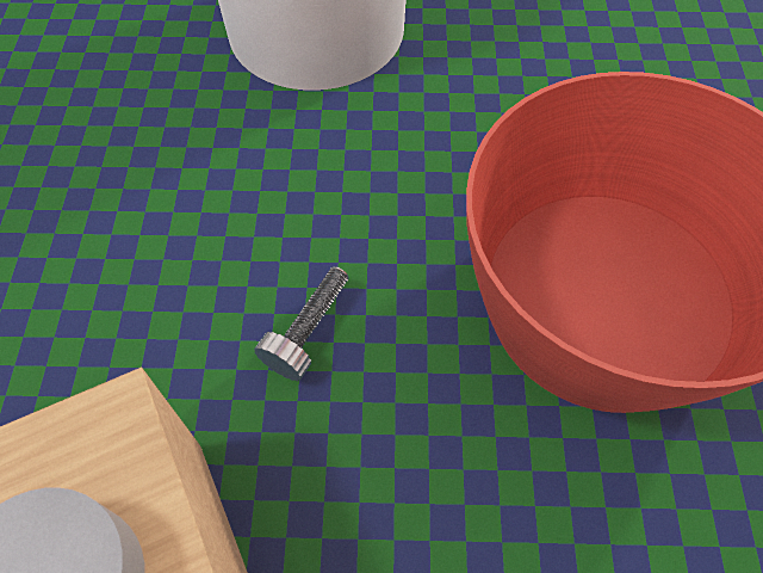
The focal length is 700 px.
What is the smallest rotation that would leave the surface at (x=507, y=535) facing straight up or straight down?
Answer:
0 deg
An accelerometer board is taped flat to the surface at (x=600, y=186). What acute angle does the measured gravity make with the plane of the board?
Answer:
17 deg
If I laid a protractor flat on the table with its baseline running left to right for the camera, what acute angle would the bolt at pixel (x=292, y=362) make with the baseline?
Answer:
61 deg
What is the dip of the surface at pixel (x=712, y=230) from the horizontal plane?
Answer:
73 deg
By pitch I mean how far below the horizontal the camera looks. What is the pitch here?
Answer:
60 deg
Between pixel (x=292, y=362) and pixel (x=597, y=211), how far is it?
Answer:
5.3 inches
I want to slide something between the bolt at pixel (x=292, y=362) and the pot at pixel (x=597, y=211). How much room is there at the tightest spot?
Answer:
1.9 inches
